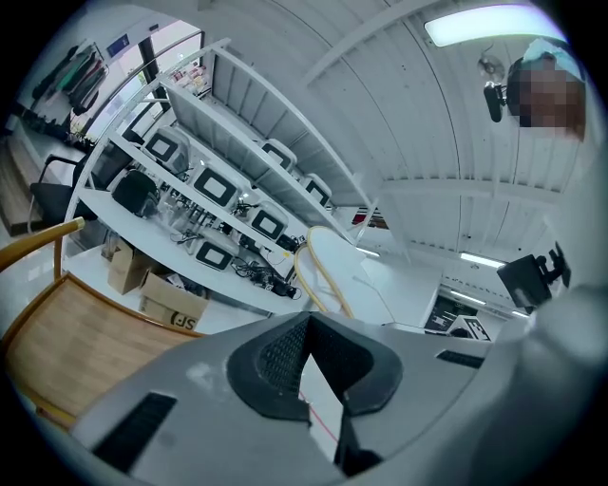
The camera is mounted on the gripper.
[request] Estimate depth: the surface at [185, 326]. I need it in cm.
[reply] 71.0 centimeters
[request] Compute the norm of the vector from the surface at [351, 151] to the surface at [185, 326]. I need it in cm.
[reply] 263.1 centimeters
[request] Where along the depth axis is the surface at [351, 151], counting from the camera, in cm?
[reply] 183.7 centimeters
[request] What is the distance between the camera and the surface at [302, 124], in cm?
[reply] 85.8 centimeters
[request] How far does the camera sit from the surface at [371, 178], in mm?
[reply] 2090 millimeters
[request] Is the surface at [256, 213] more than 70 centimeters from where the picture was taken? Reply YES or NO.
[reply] YES
